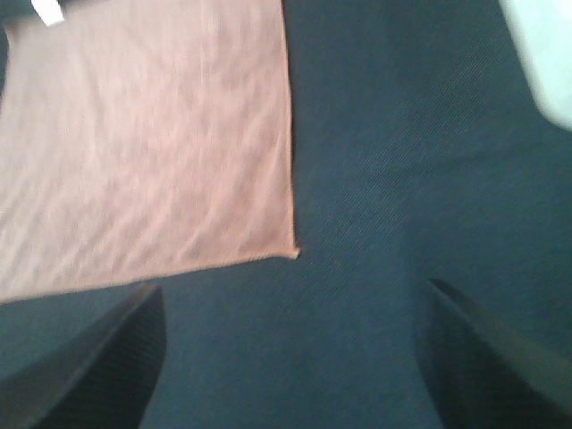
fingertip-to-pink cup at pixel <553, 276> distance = Not found
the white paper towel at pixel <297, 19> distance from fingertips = Not in this picture
towel pixel = <144, 144>
